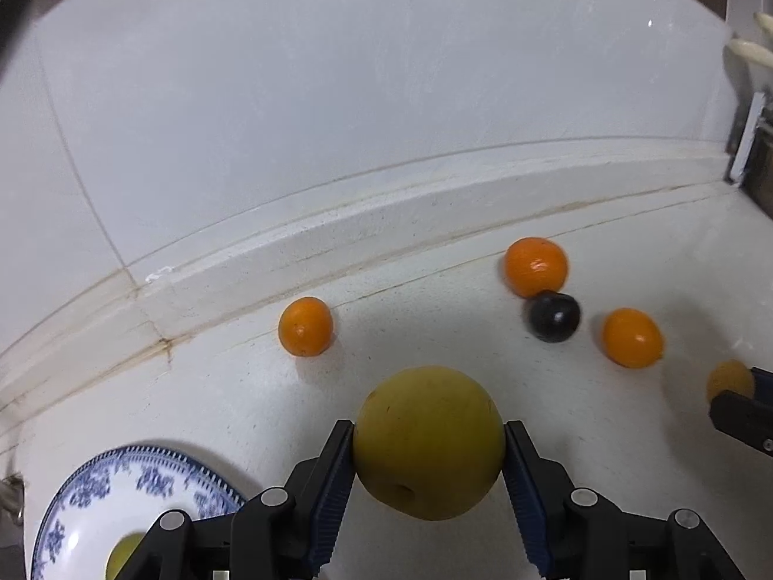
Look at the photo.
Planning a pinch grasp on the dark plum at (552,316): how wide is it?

That'd be about 3.3 cm.

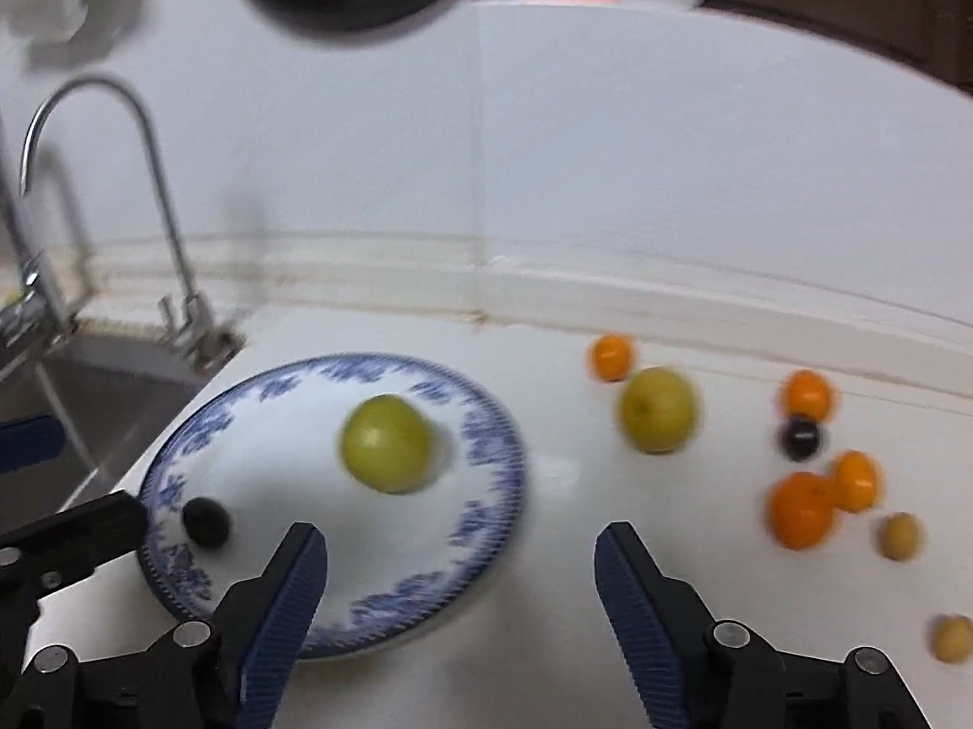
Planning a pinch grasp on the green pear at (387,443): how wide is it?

That'd be about 5.0 cm.

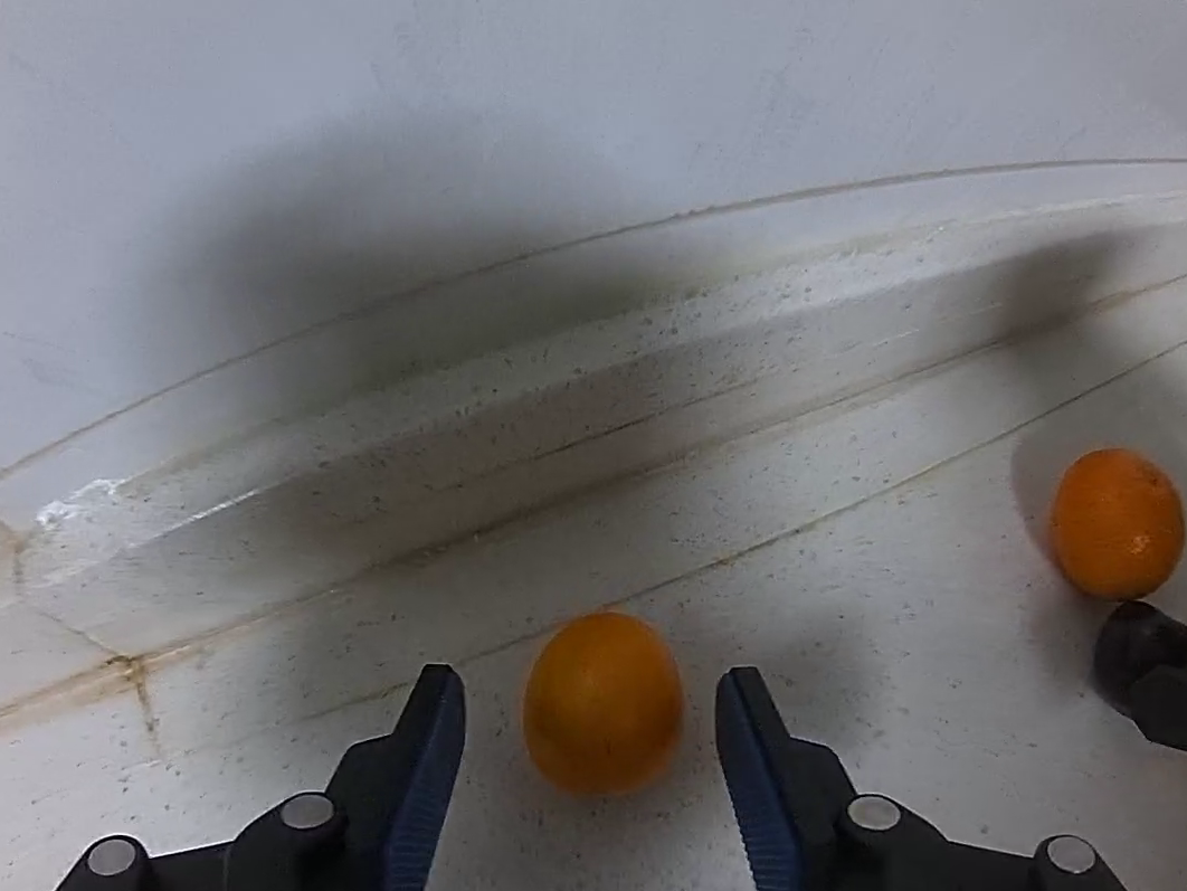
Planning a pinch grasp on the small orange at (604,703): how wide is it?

That'd be about 2.9 cm.

